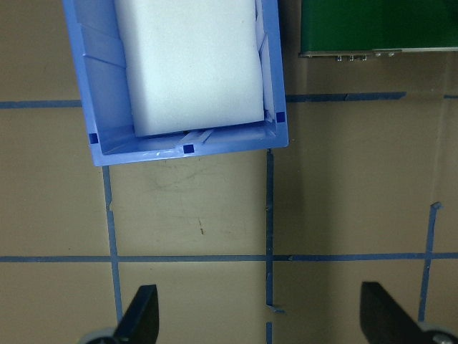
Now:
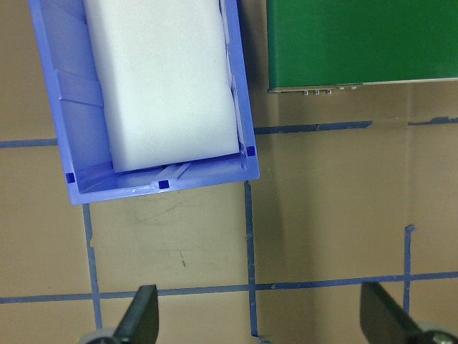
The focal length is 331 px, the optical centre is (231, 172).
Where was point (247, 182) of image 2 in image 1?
[270, 151]
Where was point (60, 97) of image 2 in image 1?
[84, 53]
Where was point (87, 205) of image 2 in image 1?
[107, 168]
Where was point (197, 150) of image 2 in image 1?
[221, 117]
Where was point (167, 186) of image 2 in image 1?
[192, 151]
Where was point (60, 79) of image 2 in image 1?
[84, 35]
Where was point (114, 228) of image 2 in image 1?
[133, 193]
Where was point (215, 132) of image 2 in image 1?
[240, 98]
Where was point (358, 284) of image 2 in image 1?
[378, 260]
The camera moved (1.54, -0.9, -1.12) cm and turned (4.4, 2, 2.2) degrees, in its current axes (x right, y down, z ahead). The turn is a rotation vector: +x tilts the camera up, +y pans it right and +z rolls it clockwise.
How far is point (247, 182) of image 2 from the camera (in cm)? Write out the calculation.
Same point in image 1: (270, 151)
Lens distortion: small
Corrected for the turn = (270, 151) rotated by (-4.4, -2, -2.2) degrees = (258, 175)
Shift in x = 258 − 247 = 11 px
Pixels from centre = 258 − 231 = 27 px
Depth = (focal length × move right − pixels from centre × move ahead) / shift = (331 × 1.54 − 27 × (-1.12)) / 11 = (509.74 − (-30.24)) / 11 = 539.98 / 11 = 49.1 cm
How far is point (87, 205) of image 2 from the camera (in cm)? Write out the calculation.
Same point in image 1: (107, 168)
Lens distortion: small
Corrected for the turn = (107, 168) rotated by (-4.4, -2, -2.2) degrees = (94, 199)
Shift in x = 94 − 87 = 7 px, too small to triangulate
Depth ≈ 49.6 cm
